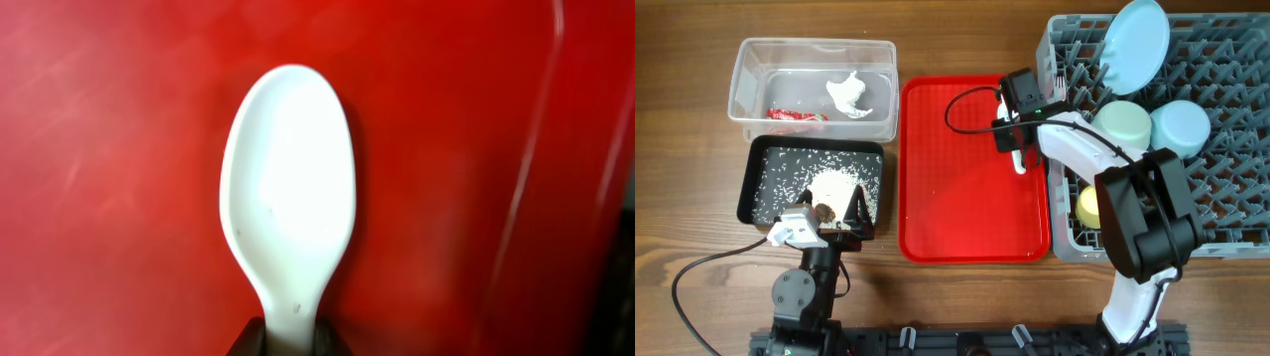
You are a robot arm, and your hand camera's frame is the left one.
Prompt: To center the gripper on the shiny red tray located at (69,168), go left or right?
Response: left

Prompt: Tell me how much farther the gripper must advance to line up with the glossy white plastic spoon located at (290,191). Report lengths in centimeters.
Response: 1.2

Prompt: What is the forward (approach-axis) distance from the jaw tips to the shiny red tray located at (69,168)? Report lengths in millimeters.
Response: 18

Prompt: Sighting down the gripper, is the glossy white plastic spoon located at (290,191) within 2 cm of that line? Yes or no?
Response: No.

